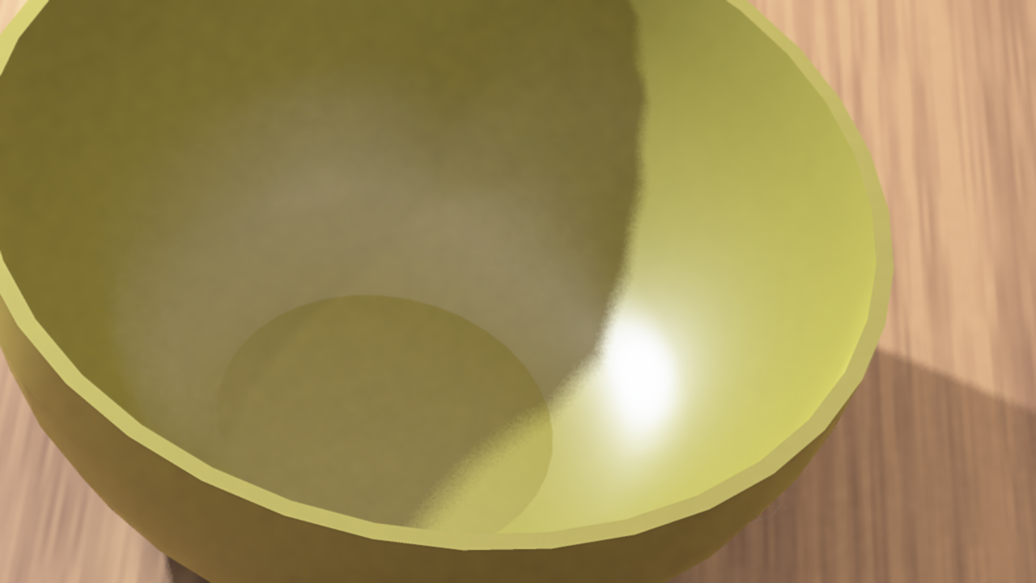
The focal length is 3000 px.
**Question:** The point at (908, 148) — depth?
**Answer:** approximately 0.615 metres

**Question:** quick q: the bowl located at (432, 278) farther from cam than the point at (241, 551)? Reply YES or NO.
**Answer:** YES

**Question:** what is distance of the point at (604, 517) to the camera
**Answer:** approximately 0.525 metres

